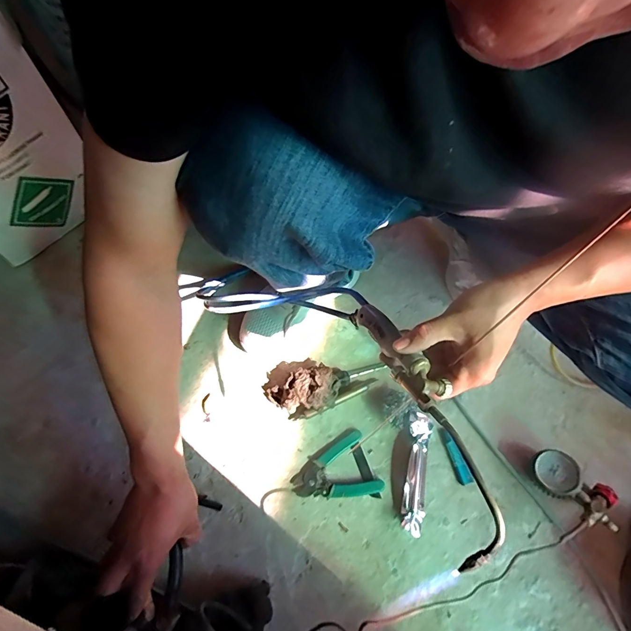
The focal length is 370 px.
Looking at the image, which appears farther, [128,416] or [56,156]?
[56,156]

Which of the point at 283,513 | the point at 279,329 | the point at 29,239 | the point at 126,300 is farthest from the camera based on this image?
the point at 29,239

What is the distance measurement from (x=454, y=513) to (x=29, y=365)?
0.74 meters

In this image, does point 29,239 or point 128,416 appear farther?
point 29,239

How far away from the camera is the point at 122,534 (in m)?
0.42

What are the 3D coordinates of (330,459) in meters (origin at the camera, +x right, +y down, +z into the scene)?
(0.024, 0.229, 0.590)

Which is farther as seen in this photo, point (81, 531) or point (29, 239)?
point (29, 239)

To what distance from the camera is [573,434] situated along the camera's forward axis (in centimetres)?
61.7

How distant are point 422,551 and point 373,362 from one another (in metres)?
0.29

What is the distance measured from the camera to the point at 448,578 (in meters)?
0.52

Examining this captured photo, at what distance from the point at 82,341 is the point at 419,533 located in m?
0.65

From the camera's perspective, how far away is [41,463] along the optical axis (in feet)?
1.89

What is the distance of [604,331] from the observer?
383mm

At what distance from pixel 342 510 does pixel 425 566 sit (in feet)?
0.45

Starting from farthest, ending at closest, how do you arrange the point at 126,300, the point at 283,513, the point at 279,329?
the point at 279,329 → the point at 283,513 → the point at 126,300

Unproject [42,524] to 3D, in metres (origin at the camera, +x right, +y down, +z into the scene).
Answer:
(-0.400, 0.306, 0.543)

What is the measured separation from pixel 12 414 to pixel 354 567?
587mm

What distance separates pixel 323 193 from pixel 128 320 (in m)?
0.22

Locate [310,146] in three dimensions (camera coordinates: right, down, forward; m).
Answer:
(-0.003, -0.106, 0.231)

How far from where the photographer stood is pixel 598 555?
0.54 meters

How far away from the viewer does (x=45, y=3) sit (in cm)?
60.2

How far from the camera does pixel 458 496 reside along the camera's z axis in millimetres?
572

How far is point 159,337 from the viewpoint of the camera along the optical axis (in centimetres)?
37.1
